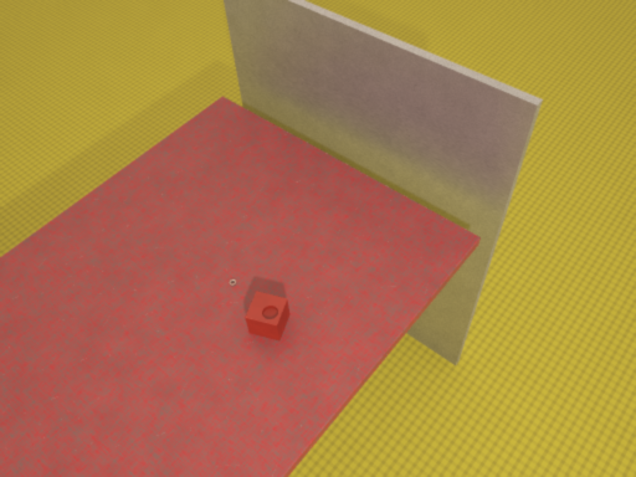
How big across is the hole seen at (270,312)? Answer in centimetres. ~3 centimeters.
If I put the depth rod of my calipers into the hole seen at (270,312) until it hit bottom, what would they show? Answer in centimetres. ~1 centimeter.
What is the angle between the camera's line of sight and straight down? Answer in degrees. ~38°.
